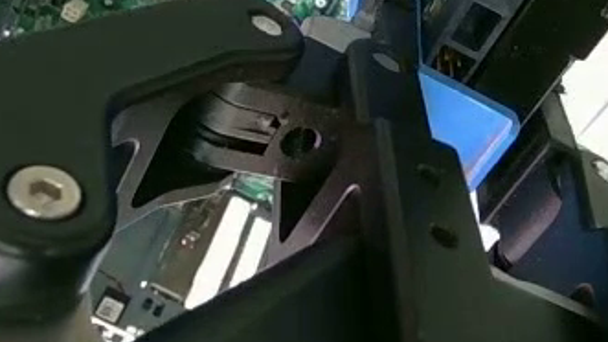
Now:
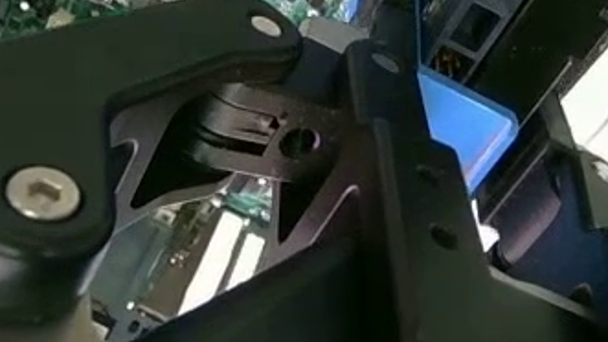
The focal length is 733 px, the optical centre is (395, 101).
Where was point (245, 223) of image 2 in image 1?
[253, 207]
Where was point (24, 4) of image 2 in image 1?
out of view
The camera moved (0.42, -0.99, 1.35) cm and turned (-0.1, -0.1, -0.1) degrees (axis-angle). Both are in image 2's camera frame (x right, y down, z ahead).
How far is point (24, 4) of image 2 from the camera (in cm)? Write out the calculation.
Same point in image 1: out of view, so can't triangulate
Depth ≈ 43.9 cm
